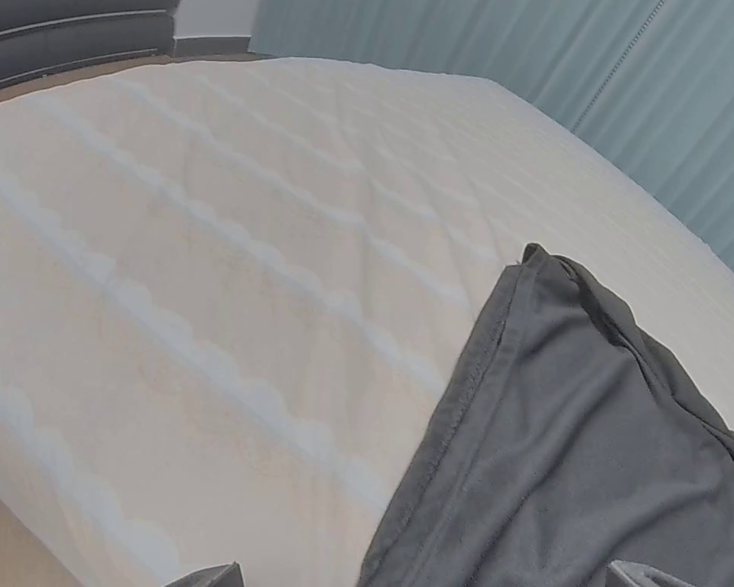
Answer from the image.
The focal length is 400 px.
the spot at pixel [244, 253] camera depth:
0.24 meters
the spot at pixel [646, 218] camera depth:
0.78 meters
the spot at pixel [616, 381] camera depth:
0.26 meters
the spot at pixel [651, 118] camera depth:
1.23 meters
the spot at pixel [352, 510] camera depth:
0.15 meters
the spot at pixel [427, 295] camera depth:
0.27 meters
